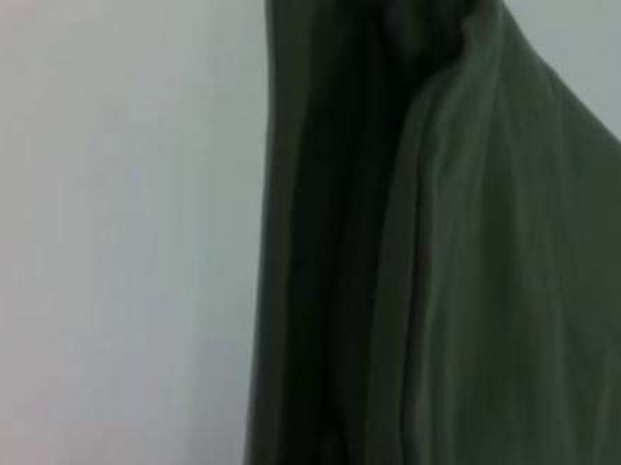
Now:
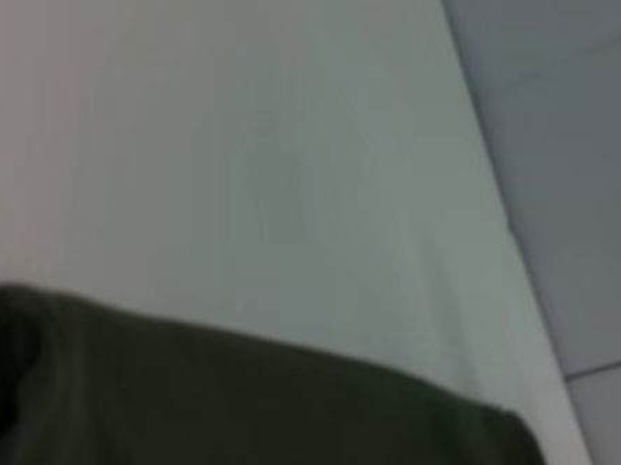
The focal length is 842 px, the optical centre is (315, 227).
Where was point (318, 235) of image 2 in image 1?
out of view
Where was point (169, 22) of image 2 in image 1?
out of view
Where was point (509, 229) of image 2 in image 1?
out of view
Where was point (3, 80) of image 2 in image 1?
out of view
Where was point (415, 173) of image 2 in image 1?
out of view
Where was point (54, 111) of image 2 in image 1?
out of view
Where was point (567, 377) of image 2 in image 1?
out of view
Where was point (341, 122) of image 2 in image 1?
out of view
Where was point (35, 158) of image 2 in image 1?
out of view
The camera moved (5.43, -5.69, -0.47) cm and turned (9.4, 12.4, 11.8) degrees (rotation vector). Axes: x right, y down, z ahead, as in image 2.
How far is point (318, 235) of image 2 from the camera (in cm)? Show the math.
In image 1: out of view, so can't triangulate
Estimated depth ~ 50.1 cm
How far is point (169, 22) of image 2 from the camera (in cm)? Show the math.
In image 1: out of view, so can't triangulate
Estimated depth ~ 43.8 cm
